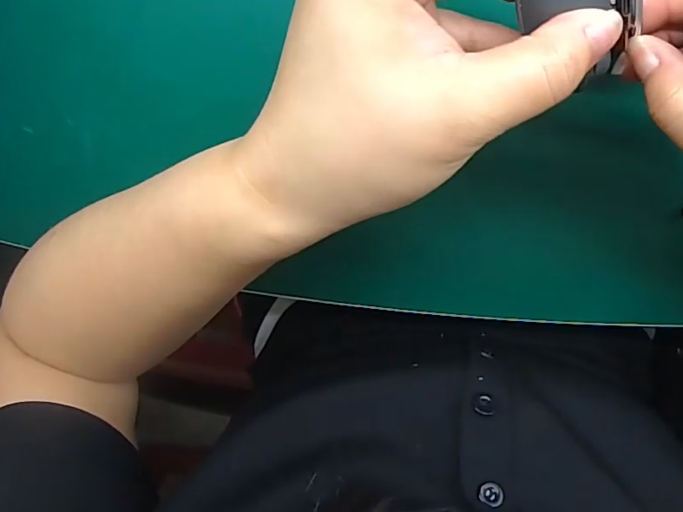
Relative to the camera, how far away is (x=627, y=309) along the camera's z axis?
255mm

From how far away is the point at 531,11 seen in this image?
0.135 m

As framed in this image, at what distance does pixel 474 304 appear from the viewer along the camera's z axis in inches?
10.45

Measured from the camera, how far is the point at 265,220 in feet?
0.530

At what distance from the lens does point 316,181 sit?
0.148 metres

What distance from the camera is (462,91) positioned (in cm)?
12.7

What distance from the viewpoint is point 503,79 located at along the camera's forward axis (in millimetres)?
124
